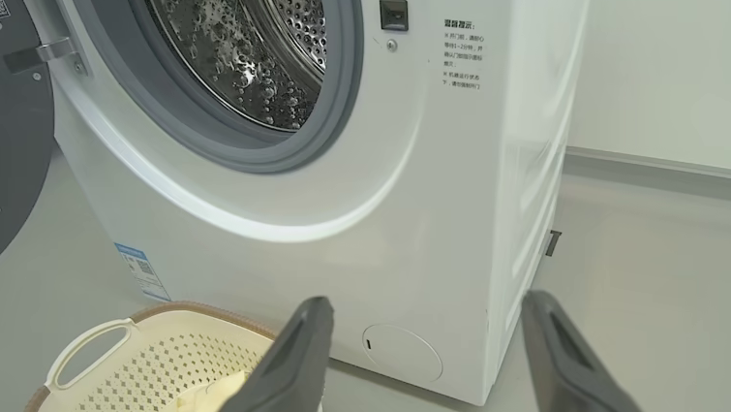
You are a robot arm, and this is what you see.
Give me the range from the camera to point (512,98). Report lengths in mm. Around 351 millimeters.
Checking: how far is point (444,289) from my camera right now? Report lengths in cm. Point (444,289) sits about 47.3 centimeters away.
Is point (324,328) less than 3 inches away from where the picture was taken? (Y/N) N
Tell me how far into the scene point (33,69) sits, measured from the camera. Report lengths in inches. Its depth is about 21.2 inches.
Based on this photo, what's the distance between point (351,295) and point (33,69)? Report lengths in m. About 0.399 meters, straight-line.
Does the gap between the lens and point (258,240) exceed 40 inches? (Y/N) N
